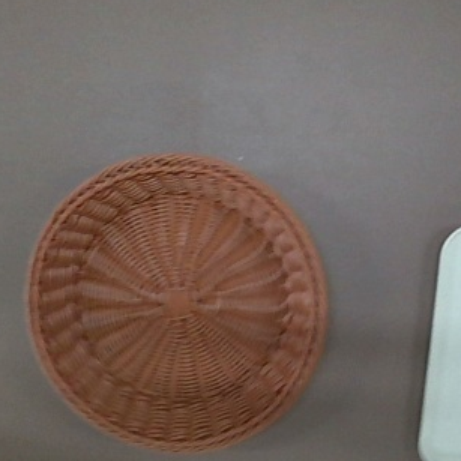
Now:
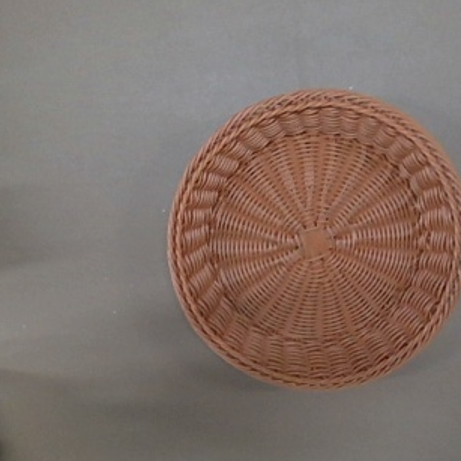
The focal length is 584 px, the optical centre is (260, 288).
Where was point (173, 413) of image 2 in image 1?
[16, 446]
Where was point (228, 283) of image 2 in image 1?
[89, 326]
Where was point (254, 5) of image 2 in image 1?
[159, 63]
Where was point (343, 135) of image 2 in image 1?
[223, 203]
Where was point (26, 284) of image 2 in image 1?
out of view
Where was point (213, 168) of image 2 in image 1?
[86, 212]
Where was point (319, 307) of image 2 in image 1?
[175, 366]
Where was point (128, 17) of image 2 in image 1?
[36, 51]
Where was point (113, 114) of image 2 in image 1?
[6, 141]
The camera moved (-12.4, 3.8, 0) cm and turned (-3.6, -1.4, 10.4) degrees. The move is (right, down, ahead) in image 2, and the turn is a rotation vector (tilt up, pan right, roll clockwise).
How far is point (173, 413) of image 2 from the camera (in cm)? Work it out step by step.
Same point in image 1: (16, 446)
Lens distortion: small
Corrected for the turn = (16, 446) rotated by (3.6, 1.4, -10.4) degrees = (65, 445)
Disparity in x = 65 - 173 = -108 px
Pixels from centre = 65 - 260 = -195 px
Depth = (focal length × move right - pixels from centre × move ahead) / disparity = (584 × (-12.4) - (-195) × 0) / (-108) = (-7241.6 - 0) / (-108) = -7241.6 / (-108) = 67.1 cm
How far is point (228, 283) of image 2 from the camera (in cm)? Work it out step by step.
Same point in image 1: (89, 326)
Lens distortion: small
Corrected for the turn = (89, 326) rotated by (3.6, 1.4, -10.4) degrees = (111, 318)
Disparity in x = 111 - 228 = -117 px
Pixels from centre = 111 - 260 = -149 px
Depth = (focal length × move right - pixels from centre × move ahead) / disparity = (584 × (-12.4) - (-149) × 0) / (-117) = (-7241.6 - 0) / (-117) = -7241.6 / (-117) = 61.9 cm
